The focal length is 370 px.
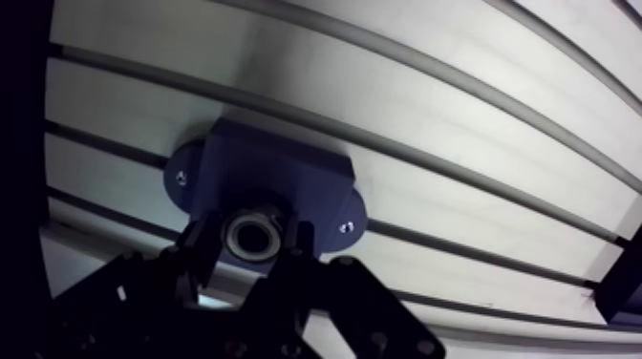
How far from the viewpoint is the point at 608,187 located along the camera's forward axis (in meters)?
0.210

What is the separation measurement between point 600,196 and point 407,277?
0.162 metres

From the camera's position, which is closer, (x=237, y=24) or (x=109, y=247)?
(x=237, y=24)

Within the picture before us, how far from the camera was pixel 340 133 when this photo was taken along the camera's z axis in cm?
19.8

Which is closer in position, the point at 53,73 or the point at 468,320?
the point at 53,73

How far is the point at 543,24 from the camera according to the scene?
0.164 metres

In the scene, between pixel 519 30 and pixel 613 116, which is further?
pixel 613 116

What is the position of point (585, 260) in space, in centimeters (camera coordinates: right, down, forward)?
(22.5, 6.0, 24.3)

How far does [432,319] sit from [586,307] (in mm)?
174

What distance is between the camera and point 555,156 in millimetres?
199

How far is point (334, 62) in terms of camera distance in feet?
0.573

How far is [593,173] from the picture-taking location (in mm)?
204

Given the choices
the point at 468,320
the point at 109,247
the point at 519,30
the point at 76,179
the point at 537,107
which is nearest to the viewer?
the point at 519,30

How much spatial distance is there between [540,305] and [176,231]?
29.9 cm

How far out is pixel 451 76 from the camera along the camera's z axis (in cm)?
18.3

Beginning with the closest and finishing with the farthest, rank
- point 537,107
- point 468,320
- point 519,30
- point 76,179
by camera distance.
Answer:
1. point 519,30
2. point 537,107
3. point 76,179
4. point 468,320

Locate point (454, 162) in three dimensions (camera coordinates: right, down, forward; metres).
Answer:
(0.081, -0.016, 0.207)

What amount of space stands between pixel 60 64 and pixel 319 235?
18.3 centimetres

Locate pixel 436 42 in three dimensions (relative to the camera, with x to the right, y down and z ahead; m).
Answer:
(0.060, -0.075, 0.168)

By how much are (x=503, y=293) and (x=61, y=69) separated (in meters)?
0.348

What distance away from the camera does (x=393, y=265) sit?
237 mm

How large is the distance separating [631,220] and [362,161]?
0.247 meters

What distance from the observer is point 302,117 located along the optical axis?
7.62 inches
